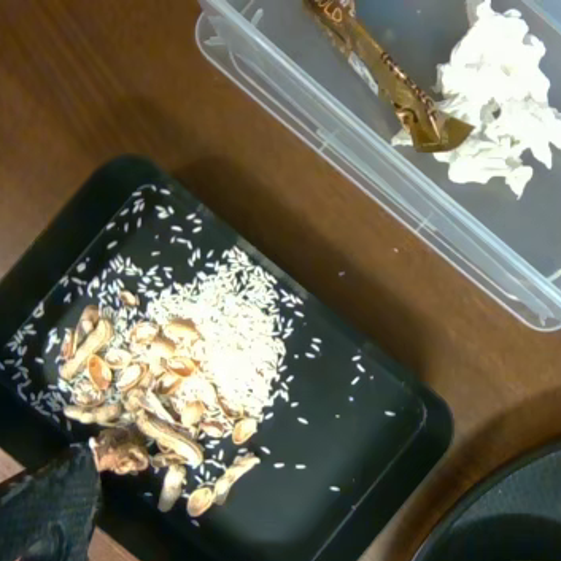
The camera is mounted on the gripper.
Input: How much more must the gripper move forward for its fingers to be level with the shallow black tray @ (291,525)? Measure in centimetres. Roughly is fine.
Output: 17
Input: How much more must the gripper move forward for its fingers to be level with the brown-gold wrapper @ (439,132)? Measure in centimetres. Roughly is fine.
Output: 25
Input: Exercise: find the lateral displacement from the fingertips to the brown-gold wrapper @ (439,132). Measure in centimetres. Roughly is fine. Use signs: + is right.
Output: 5
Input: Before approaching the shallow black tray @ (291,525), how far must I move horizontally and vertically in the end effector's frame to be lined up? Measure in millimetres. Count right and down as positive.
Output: -42, 221
